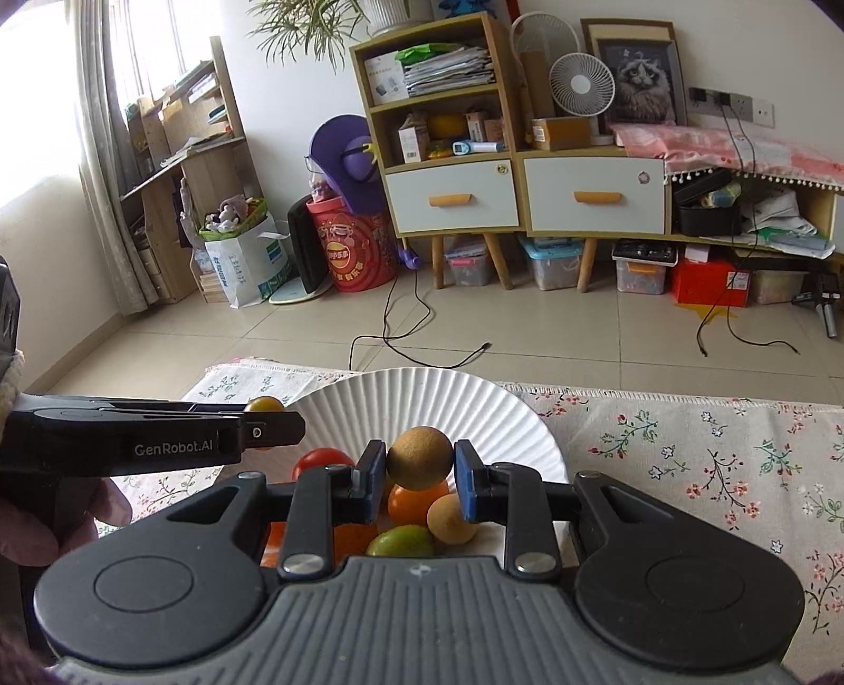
> How far away from the viewer does the floral cloth at x=675, y=436 sit?
Approx. 21.3 cm.
> Which of the two, the red tomato at x=409, y=507 or the tan rough-skinned round fruit at x=420, y=460, is further from the camera?
The red tomato.
> From this photo, how wide is the tan rough-skinned round fruit at x=420, y=460?
Approx. 2.4 cm.
> Checking: how far is the white ribbed plate at x=349, y=412 from my camera right now?
Approx. 26.4 cm.
